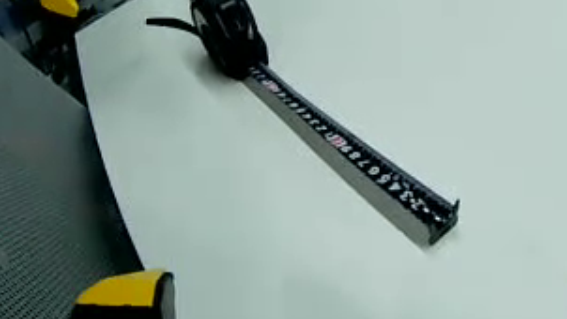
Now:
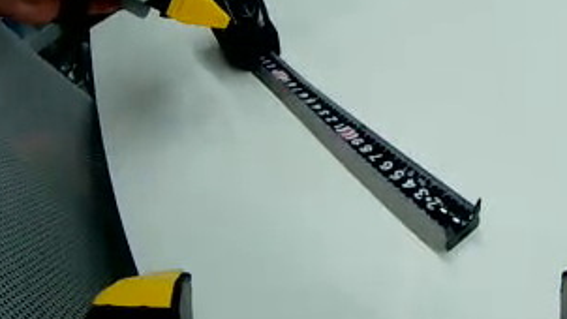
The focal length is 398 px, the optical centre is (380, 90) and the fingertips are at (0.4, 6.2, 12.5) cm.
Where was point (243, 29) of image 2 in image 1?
[234, 41]
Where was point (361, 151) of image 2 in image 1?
[350, 157]
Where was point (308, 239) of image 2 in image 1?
[304, 238]
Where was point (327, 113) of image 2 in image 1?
[317, 122]
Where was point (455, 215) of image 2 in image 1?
[436, 214]
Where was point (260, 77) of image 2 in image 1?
[250, 87]
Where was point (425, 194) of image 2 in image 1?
[409, 195]
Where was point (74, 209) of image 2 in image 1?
[78, 216]
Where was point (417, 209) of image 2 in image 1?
[403, 209]
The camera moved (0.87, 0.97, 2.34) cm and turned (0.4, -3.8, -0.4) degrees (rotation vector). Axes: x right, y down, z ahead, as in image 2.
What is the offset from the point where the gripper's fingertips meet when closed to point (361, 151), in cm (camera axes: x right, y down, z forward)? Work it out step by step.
In image 1: (350, 157)
Lens distortion: small
Without the rotation = (350, 157) rotated by (-0.4, 3.8, 0.4) degrees = (376, 160)
Parallax in x = 376 - 361 = 15 px
Pixels from centre = 376 - 380 = -4 px
Depth = (focal length * move right - pixels from centre * move ahead) / parallax = (398 * 0.87 - (-4) * 2.34) / 15 = (346.26 - (-9.36)) / 15 = 355.62 / 15 = 23.7 cm
Right of the camera = (x - centre x) * depth / focal length = (361 - 380) * 23.7 / 398 = -1.1 cm
Down from the camera = (y - centre y) * depth / focal length = (151 - 90) * 23.7 / 398 = 3.6 cm
Offset = (right, down, depth) - fingertips = (-1.1, 3.6, 23.7) - (0.4, 6.2, 12.5) = (-1.5, -2.6, 11.2) cm
Is that point where the fingertips would close? no
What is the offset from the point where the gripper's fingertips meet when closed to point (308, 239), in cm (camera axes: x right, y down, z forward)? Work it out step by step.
In image 1: (304, 238)
Lens distortion: small
Without the rotation = (304, 238) rotated by (-0.4, 3.8, 0.4) degrees = (330, 239)
Parallax in x = 330 - 308 = 22 px
Pixels from centre = 330 - 380 = -50 px
Depth = (focal length * move right - pixels from centre * move ahead) / parallax = (398 * 0.87 - (-50) * 2.34) / 22 = (346.26 - (-117)) / 22 = 463.26 / 22 = 21.1 cm
Right of the camera ~ -4.0 cm
Down from the camera ~ 8.4 cm
Offset = (right, down, depth) - fingertips = (-4.0, 8.4, 21.1) - (0.4, 6.2, 12.5) = (-4.4, 2.2, 8.6) cm
Is that point where the fingertips would close? no
